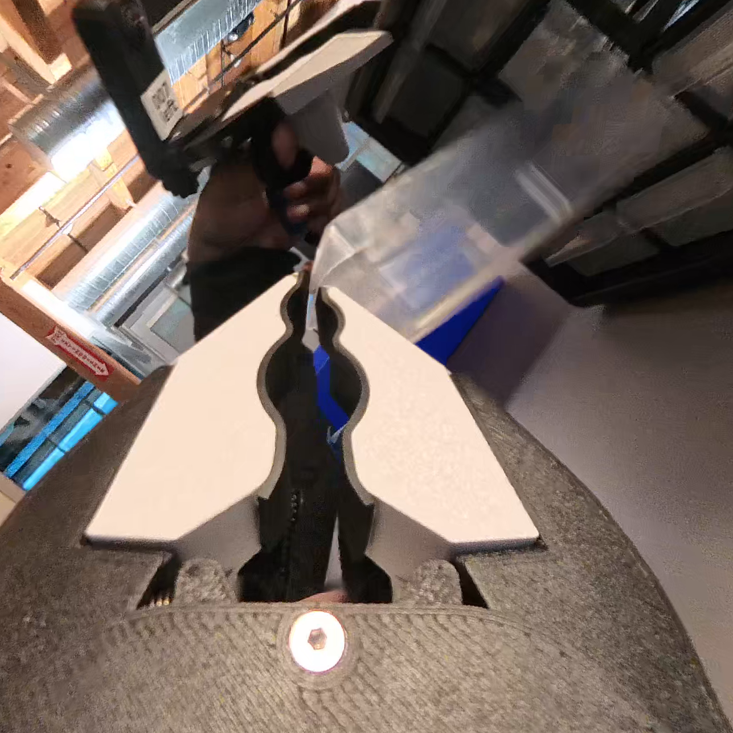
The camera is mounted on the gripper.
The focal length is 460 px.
From the camera's viewpoint, the farther of the spot at pixel (504, 464) and the spot at pixel (464, 339) is the spot at pixel (464, 339).
Comparing how far the spot at pixel (168, 31) and the spot at pixel (206, 225) are from the camera, the farther is the spot at pixel (168, 31).
From where the picture was taken, the spot at pixel (623, 470) is about 21.7 cm away.
From the camera's viewpoint, the farther of the spot at pixel (568, 315) and the spot at pixel (287, 295) is the spot at pixel (568, 315).
A straight line from the spot at pixel (464, 339) to the spot at pixel (287, 295) would be 40.2 cm long.
